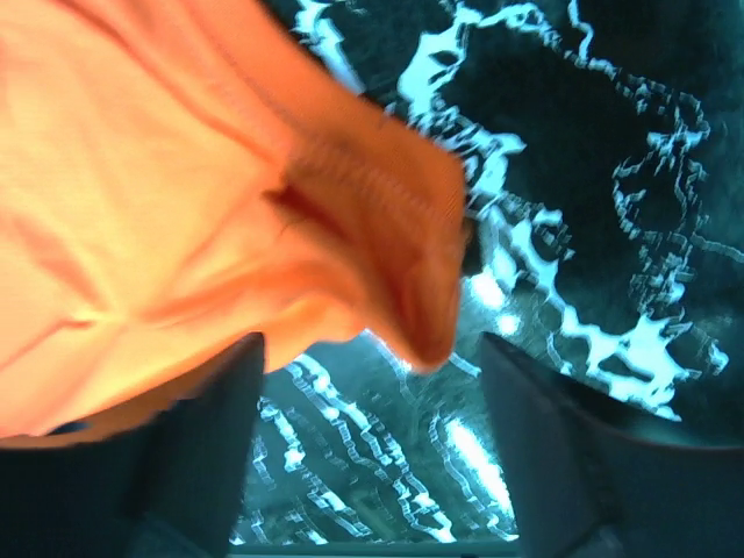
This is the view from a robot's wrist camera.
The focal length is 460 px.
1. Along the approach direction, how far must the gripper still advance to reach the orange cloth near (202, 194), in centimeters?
6.9
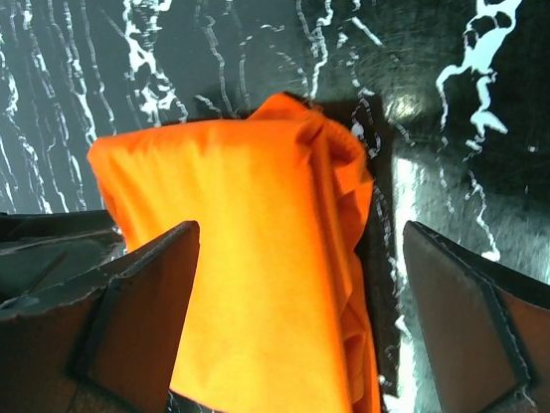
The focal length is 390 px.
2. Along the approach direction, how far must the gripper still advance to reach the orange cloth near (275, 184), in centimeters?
2.6
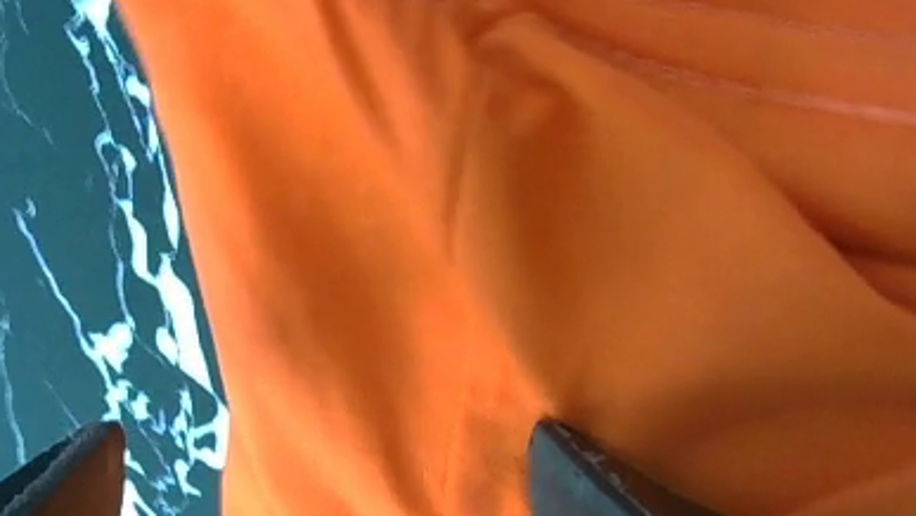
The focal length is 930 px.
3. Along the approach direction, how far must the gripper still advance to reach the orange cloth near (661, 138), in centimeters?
0.8
